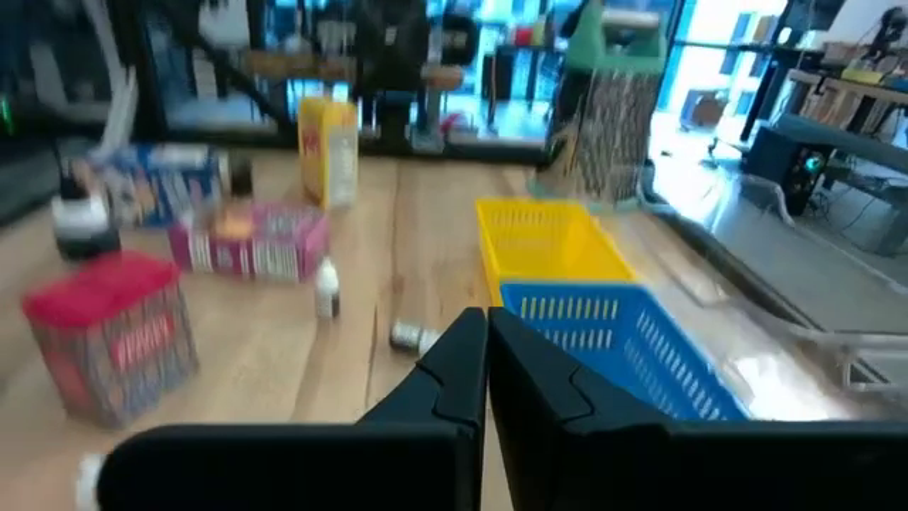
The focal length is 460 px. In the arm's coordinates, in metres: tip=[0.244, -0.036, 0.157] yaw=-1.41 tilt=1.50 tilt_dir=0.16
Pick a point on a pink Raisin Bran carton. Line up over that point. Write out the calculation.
Pink Raisin Bran carton: pixel (108, 320)
Going straight down, the gripper lands: below the image
Gap right in the image ≈ -0.184 m
Gap up in the image ≈ 0.108 m
Image right, in the arm's axes = (cos(yaw), sin(yaw)) = (cos(-1.41), sin(-1.41)) = (0.160, -0.987)
Image up, in the arm's axes = (-sin(yaw), cos(yaw)) = (0.987, 0.160)
Move = gap right × image right + gap up × image up = -0.184 × (0.160, -0.987) + 0.108 × (0.987, 0.160) = (0.077, 0.199) m
Target = tip + move = (0.244, -0.036) + (0.077, 0.199) = (0.321, 0.163) m
Distance to move = √(0.077² + 0.199²) = 0.213 m
Lined up already (within 0.02 m)? 0.213 ≥ 0.02, so no
